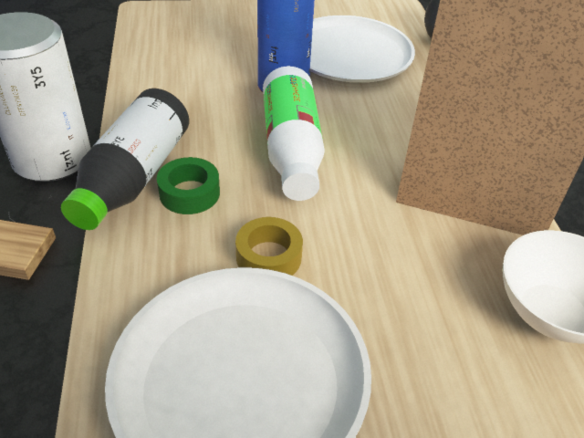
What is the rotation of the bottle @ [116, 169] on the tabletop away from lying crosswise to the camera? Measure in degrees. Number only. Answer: 73
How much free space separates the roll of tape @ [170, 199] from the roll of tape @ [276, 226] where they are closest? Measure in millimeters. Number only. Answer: 47
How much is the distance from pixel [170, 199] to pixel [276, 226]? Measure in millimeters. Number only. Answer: 91
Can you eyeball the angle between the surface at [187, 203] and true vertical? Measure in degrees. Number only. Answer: 0
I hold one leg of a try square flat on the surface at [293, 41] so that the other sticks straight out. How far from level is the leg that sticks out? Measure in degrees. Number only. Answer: 0
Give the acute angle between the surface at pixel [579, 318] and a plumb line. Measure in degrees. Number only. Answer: 90
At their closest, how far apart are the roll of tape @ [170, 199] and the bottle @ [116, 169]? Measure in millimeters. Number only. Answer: 3
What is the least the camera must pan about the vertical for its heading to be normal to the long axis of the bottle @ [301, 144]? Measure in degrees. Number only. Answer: 85
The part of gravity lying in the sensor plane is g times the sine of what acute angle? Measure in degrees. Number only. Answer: 45
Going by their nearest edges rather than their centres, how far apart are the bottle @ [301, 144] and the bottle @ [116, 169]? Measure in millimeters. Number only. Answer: 68
